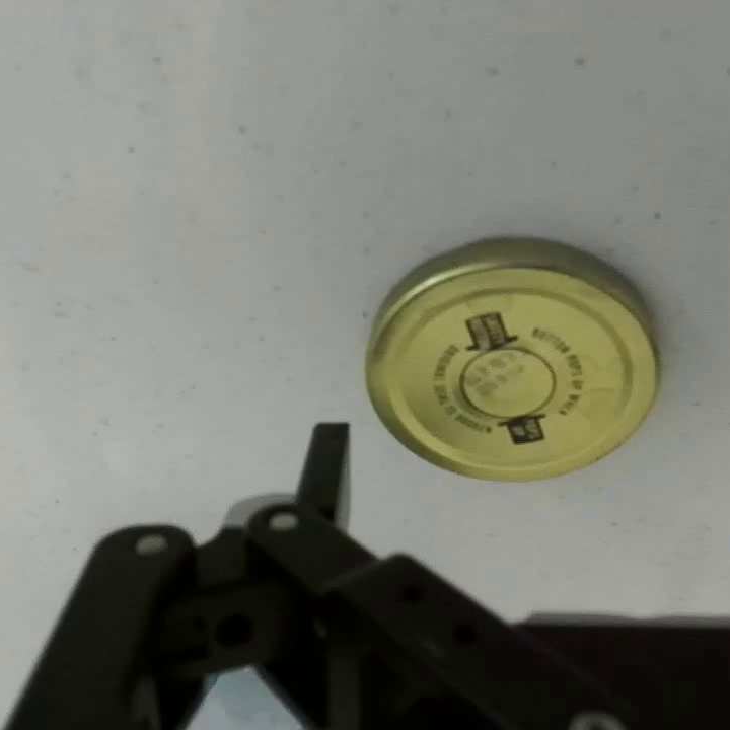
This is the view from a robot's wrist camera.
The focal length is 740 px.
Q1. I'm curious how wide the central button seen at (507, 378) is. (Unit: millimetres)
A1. 21 millimetres

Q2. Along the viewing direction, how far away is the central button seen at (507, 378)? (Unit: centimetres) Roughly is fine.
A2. 17 centimetres

